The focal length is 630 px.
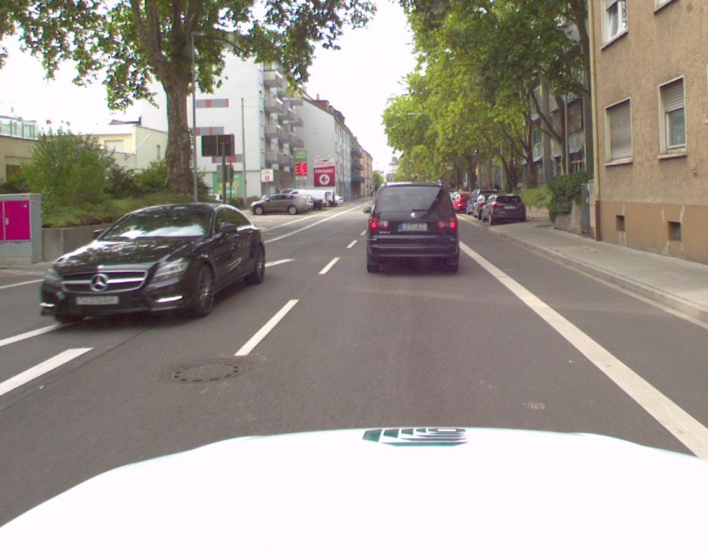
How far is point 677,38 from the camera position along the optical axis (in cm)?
1103

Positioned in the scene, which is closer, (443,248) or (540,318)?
(540,318)

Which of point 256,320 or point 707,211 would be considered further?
point 707,211

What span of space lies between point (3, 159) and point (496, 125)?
1242 inches

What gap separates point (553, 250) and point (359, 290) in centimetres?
715

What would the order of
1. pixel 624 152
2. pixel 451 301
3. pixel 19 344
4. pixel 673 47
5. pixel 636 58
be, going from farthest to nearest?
pixel 624 152 → pixel 636 58 → pixel 673 47 → pixel 451 301 → pixel 19 344

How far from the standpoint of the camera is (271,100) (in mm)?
66124

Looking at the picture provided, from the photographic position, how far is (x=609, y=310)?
25.4 ft

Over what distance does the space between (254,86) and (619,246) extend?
5510cm

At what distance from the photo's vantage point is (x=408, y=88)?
53.4m

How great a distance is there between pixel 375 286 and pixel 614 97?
8.77m

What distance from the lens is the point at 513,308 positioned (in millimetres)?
7981

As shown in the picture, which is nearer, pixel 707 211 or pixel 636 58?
pixel 707 211

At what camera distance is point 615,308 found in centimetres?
779

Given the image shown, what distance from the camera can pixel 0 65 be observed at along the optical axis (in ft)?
78.5

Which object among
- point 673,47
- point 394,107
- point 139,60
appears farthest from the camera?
point 394,107

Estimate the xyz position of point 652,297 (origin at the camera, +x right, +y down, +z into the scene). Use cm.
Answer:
(418, 24, 859)

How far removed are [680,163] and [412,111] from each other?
174ft

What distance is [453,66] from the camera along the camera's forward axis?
4370cm

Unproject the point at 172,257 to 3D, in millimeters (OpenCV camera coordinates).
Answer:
(-2192, -305, 8050)

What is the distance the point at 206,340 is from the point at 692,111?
9369mm

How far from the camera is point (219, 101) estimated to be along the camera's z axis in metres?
64.1

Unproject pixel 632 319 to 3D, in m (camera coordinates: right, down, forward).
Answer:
(3.16, 0.44, 7.02)
